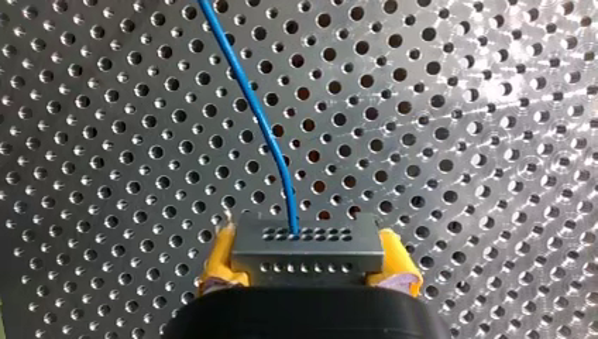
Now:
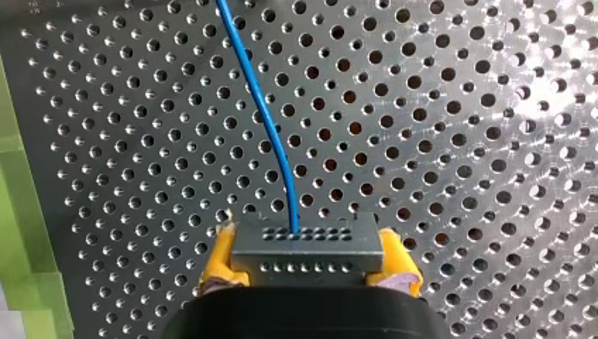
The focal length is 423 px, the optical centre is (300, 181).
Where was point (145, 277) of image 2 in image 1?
[115, 271]
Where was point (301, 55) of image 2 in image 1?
[285, 42]
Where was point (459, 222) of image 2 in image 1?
[439, 215]
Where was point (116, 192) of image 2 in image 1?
[83, 181]
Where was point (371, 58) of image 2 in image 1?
[357, 48]
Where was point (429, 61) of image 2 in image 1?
[415, 54]
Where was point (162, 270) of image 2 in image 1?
[134, 264]
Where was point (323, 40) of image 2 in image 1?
[309, 27]
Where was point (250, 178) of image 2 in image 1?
[230, 169]
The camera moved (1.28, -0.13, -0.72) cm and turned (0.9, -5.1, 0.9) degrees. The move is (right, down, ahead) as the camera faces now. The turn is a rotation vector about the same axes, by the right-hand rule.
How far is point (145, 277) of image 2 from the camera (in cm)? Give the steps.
In image 1: (115, 271)
Lens distortion: small
Without the rotation = (115, 271) rotated by (-0.9, 5.1, -0.9) degrees = (159, 277)
Parallax in x = 159 - 145 = 14 px
Pixels from centre = 159 - 300 = -141 px
Depth = (focal length × move right - pixels from centre × move ahead) / parallax = (423 × 1.28 - (-141) × (-0.72)) / 14 = (541.44 - 101.52) / 14 = 439.92 / 14 = 31.4 cm
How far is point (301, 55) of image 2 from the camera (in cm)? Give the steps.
In image 1: (285, 42)
Lens distortion: small
Without the rotation = (285, 42) rotated by (-0.9, 5.1, -0.9) degrees = (321, 49)
Parallax in x = 321 - 301 = 20 px
Pixels from centre = 321 - 300 = 21 px
Depth = (focal length × move right - pixels from centre × move ahead) / parallax = (423 × 1.28 - 21 × (-0.72)) / 20 = (541.44 - (-15.12)) / 20 = 556.56 / 20 = 27.8 cm
